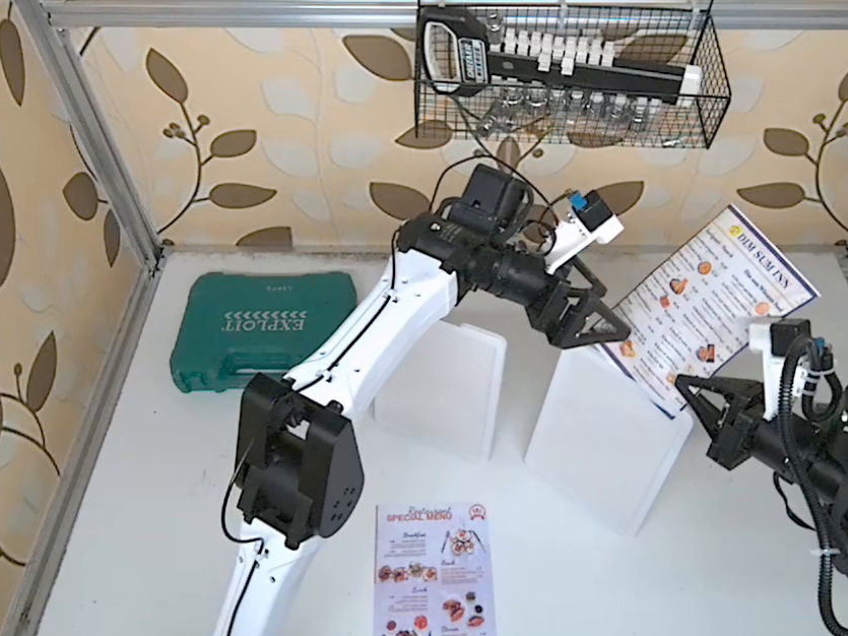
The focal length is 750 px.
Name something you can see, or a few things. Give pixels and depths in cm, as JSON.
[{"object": "pink special menu sheet", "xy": [435, 589], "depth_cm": 88.1}, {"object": "black tool in basket", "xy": [462, 46], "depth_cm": 85.1}]
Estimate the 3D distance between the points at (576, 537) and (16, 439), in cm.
69.9
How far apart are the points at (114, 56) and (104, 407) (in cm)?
49.5
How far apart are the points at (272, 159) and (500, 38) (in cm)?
44.7
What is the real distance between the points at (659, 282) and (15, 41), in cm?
83.7
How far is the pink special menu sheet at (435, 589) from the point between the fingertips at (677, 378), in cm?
37.6
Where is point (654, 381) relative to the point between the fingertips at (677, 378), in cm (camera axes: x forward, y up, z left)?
1.6, -0.4, 2.0
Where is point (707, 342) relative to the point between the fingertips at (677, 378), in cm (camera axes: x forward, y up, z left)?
-2.0, 3.7, -2.4
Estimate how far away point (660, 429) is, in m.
0.79
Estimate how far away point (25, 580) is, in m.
0.94
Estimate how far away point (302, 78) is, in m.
1.02
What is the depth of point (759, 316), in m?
0.73
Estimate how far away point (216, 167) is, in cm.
113.3
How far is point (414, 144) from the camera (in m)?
1.10
